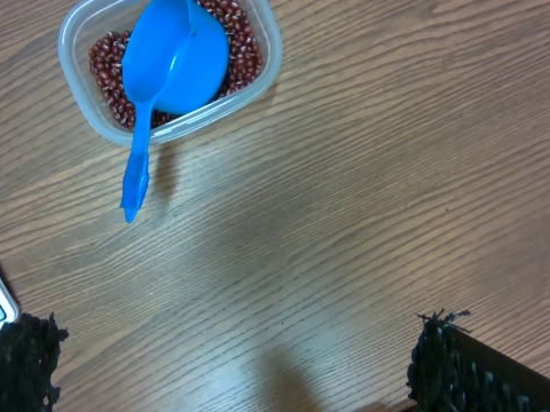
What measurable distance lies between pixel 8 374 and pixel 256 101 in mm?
314

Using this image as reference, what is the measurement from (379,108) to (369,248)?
5.48 inches

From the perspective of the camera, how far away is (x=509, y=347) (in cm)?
41.6

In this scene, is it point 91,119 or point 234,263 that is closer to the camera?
point 91,119

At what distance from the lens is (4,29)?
31.2 cm

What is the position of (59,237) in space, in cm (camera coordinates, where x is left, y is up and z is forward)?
(20.6, -3.0, 33.5)

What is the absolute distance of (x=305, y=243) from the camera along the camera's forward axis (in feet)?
1.22

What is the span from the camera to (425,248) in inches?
15.44

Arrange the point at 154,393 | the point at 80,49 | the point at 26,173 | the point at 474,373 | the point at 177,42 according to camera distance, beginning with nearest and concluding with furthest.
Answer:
the point at 474,373 < the point at 177,42 < the point at 80,49 < the point at 26,173 < the point at 154,393

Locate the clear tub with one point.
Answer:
[69, 60]

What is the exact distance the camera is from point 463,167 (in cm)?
39.1

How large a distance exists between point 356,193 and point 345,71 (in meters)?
0.12

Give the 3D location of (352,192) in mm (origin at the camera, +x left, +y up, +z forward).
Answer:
(-75, 13, 375)

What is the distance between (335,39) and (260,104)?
0.10 metres

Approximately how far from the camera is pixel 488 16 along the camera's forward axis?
38.1 centimetres

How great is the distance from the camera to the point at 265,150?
1.177 feet

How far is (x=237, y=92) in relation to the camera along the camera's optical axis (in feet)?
0.94

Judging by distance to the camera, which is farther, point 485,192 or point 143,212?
point 485,192

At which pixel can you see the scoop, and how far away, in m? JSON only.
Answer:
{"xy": [172, 57], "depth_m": 0.250}
